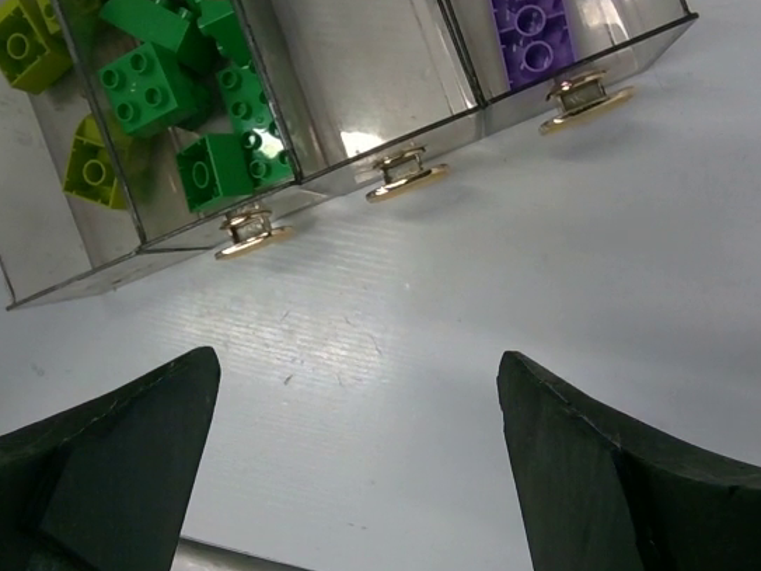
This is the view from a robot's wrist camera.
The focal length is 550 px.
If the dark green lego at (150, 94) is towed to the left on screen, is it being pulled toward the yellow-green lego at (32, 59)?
yes
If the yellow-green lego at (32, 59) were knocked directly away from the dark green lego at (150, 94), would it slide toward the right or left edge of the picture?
left
